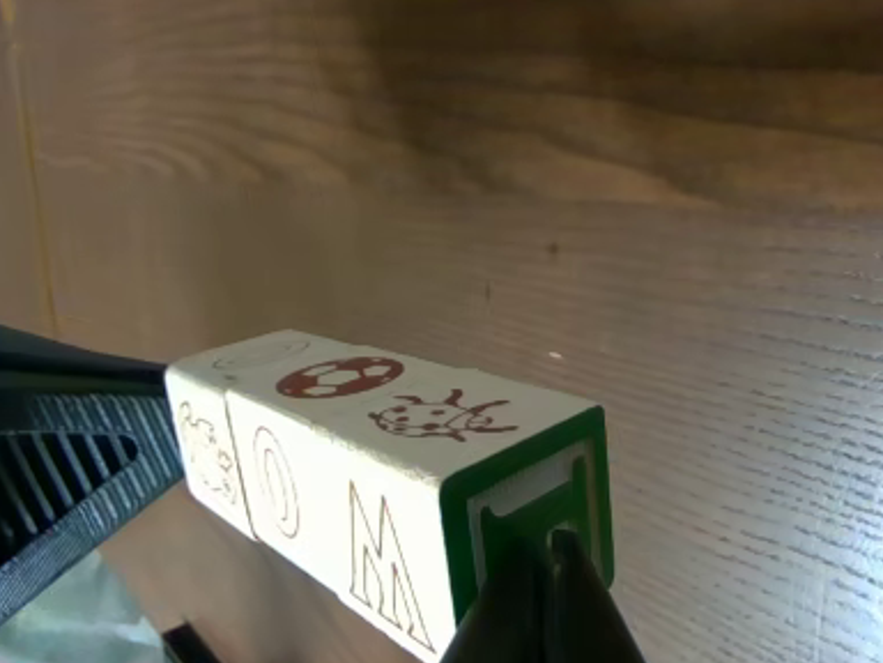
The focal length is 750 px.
For a straight-on approach to the green-faced cube at (x=405, y=463), shift the end effector 15 millimeters left and 15 millimeters up.
The along-axis distance from the fingertips to the green-faced cube at (x=405, y=463) works out to 7 millimeters.
